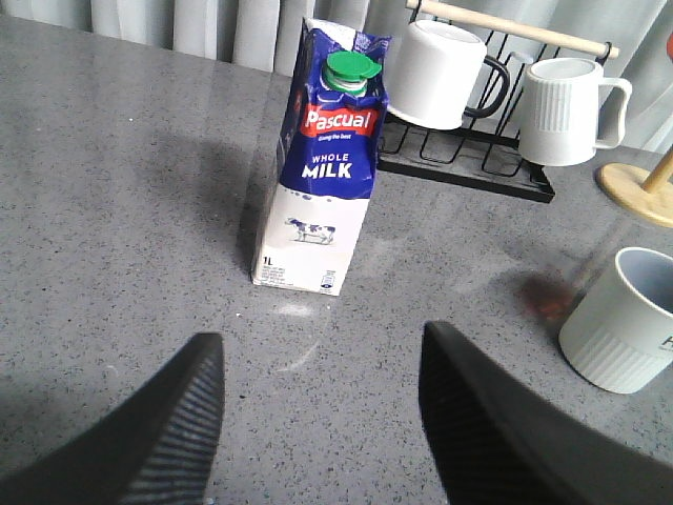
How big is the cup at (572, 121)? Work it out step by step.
True size ≈ 11.3 cm
Endpoints: (566, 164), (582, 59)
Size in the image = √((582 − 566)² + (164 − 59)²) = 106 px
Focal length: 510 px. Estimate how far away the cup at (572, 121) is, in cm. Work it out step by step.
Distance from the camera = focal length × true size / size in the image = 510 × 11.3 / 106 = 54.4 cm
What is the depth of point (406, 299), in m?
0.46
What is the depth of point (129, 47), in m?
0.68
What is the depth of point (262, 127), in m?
0.61
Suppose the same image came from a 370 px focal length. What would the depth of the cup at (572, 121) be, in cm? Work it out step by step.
Distance from the camera = focal length × true size / size in the image = 370 × 11.3 / 106 = 39.4 cm
